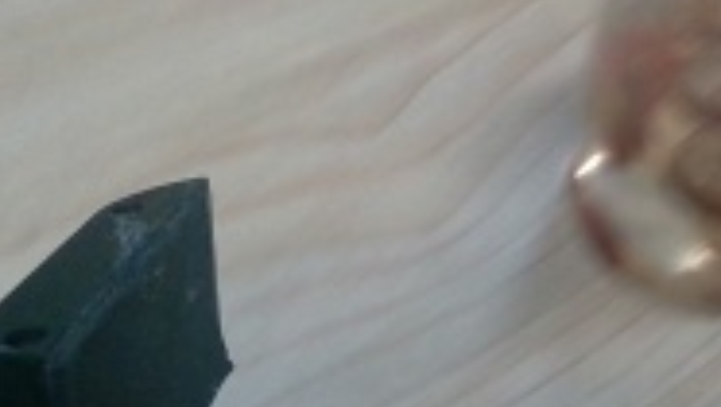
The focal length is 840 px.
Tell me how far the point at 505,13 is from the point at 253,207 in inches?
2.96

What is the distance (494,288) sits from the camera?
0.151 m

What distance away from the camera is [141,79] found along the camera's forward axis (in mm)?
181

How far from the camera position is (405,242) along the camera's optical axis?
15.7 cm

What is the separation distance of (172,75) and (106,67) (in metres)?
0.014

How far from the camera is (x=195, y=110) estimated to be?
177mm

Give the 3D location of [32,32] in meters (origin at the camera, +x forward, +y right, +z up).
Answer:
(0.190, -0.071, 0.037)

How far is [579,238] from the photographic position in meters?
0.156

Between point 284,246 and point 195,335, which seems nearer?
point 195,335

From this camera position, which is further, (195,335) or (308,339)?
(308,339)

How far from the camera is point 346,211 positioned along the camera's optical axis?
16.1 cm

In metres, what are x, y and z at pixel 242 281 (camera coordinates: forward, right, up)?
(0.153, -0.021, -0.014)

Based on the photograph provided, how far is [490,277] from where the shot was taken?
152mm

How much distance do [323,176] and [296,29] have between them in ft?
0.136

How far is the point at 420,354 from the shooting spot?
14.4 centimetres

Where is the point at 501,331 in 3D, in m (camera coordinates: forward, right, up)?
(0.146, 0.025, -0.022)

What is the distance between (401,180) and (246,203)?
0.030 metres

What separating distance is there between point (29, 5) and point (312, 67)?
0.066m

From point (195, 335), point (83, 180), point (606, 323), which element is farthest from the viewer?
point (83, 180)

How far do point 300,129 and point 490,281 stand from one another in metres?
0.051

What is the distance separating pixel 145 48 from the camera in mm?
187

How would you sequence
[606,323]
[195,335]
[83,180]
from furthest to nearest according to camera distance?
1. [83,180]
2. [606,323]
3. [195,335]
